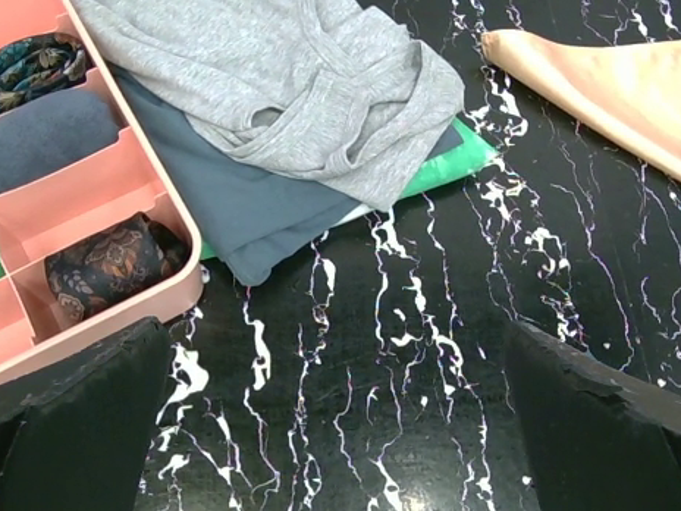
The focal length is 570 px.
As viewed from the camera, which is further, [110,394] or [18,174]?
[18,174]

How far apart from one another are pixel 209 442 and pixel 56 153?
226 mm

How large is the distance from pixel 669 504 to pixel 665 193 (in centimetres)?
50.2

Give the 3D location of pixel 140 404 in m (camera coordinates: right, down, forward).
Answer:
(-0.044, 0.033, 0.127)

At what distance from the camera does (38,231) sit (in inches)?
17.24

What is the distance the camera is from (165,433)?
0.400 metres

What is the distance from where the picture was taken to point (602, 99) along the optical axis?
1.736ft

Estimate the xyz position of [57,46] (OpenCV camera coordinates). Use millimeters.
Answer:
(-218, -161, 441)

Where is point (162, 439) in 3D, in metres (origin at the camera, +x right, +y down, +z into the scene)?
(-0.125, 0.129, 0.398)

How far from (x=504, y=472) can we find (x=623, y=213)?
0.812ft

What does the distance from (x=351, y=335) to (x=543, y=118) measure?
27.6cm

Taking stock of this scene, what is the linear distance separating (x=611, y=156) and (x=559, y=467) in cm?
47.0

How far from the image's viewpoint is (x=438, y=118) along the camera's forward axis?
45.6 centimetres

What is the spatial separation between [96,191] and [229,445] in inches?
8.38

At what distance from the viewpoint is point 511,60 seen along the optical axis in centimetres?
52.3

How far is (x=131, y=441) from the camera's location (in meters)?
0.121

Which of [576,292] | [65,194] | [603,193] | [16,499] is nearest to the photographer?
[16,499]

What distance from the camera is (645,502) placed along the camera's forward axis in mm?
83

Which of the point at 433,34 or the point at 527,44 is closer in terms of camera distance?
the point at 527,44

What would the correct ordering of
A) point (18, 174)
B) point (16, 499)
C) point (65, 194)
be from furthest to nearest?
point (65, 194) > point (18, 174) > point (16, 499)

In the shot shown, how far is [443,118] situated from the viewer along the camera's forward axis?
458 mm

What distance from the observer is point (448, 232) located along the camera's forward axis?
0.476m

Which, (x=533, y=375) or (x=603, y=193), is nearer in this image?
(x=533, y=375)
